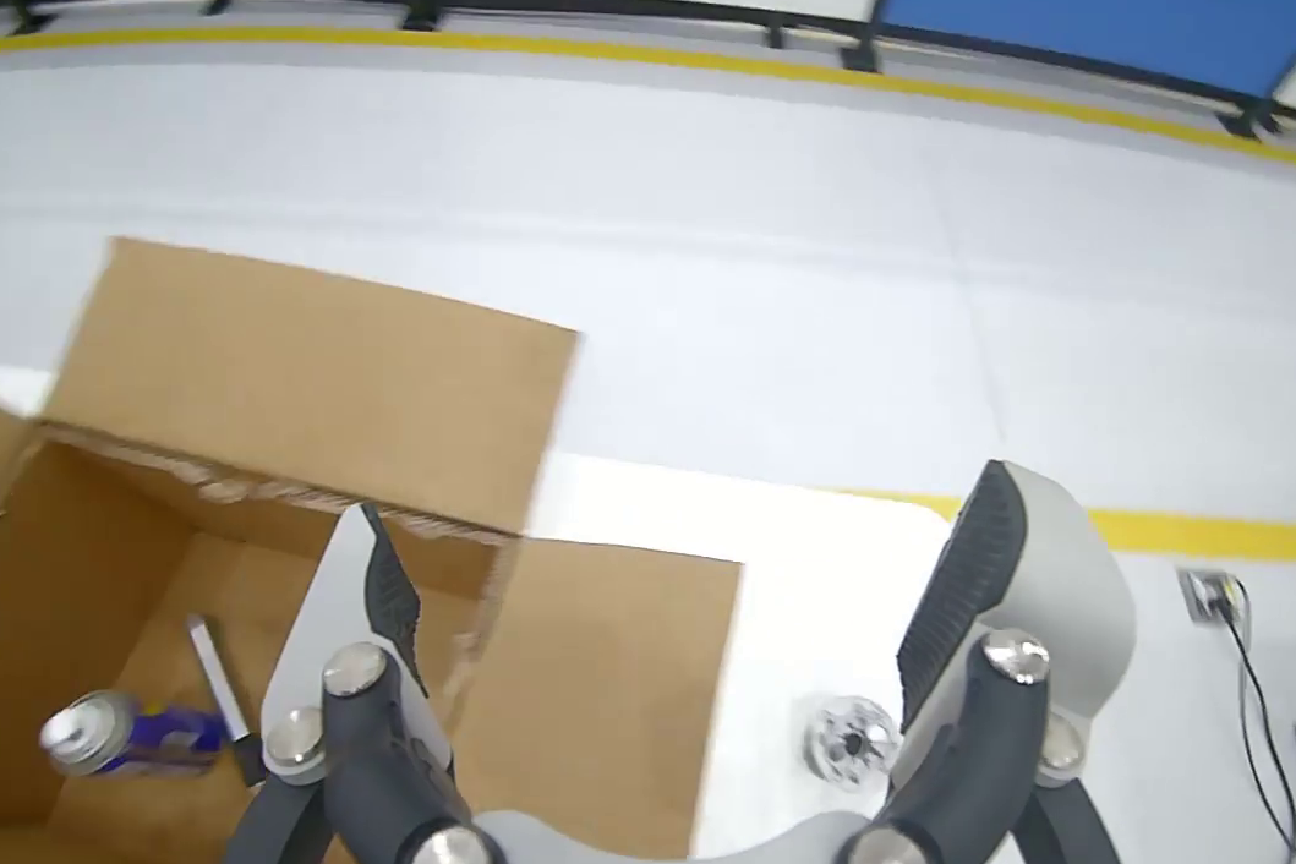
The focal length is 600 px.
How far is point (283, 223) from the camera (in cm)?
140.9
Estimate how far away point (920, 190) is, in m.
1.666
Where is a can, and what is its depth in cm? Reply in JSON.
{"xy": [104, 733], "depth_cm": 30.9}
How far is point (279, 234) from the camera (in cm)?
139.3
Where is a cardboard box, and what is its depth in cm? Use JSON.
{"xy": [229, 402], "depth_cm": 31.9}
